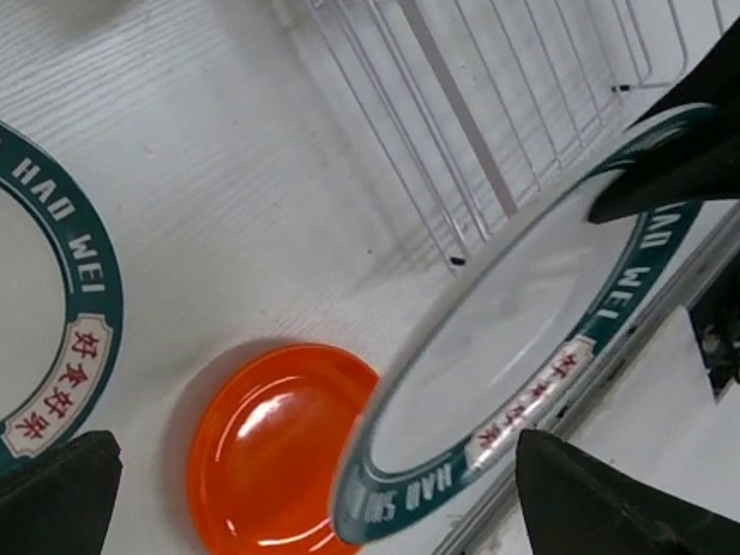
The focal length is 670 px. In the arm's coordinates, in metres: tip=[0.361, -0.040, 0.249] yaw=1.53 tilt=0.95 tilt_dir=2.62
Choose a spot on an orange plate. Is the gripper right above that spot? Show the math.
Orange plate: pixel (274, 430)
Where the gripper would land: (89, 374)
Gap right in the image ~ 0.109 m
Gap up in the image ~ -0.041 m
Image right, in the arm's axes = (cos(yaw), sin(yaw)) = (cos(1.53), sin(1.53)) = (0.041, 0.999)
Image up, in the arm's axes = (-sin(yaw), cos(yaw)) = (-0.999, 0.041)
Move = gap right * image right + gap up * image up = 0.109 * (0.041, 0.999) + (-0.041) * (-0.999, 0.041) = (0.045, 0.107) m
Target = tip + move = (0.361, -0.040) + (0.045, 0.107) = (0.406, 0.067) m
Distance to move = sqrt(0.045**2 + 0.107**2) = 0.116 m
Lined up (within 0.02 m)? 0.116 >= 0.02, so no
